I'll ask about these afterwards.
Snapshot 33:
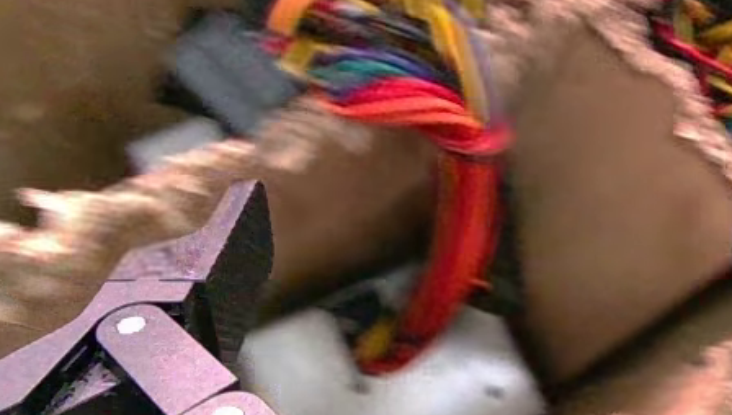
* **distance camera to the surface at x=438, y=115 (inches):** 7
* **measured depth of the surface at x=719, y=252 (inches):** 7
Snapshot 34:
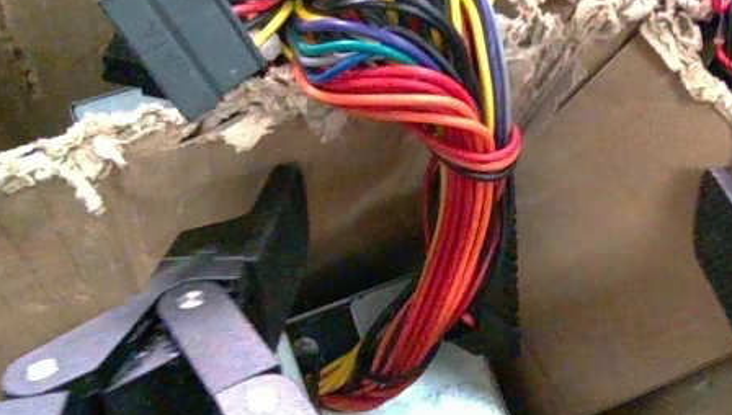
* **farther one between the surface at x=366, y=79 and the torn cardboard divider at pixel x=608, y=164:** torn cardboard divider at pixel x=608, y=164
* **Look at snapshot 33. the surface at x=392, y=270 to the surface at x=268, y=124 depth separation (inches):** 3
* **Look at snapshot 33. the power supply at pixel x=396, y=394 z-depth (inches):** 10
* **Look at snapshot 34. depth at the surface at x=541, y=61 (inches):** 6
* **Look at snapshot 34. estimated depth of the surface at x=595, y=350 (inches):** 8
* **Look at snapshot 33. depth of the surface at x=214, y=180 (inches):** 7
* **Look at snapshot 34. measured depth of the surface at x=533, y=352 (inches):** 9
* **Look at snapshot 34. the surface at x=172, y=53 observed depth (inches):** 4
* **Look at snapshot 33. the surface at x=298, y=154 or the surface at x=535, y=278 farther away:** surface at x=535, y=278
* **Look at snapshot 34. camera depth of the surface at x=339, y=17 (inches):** 5
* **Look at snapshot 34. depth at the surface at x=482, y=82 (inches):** 5
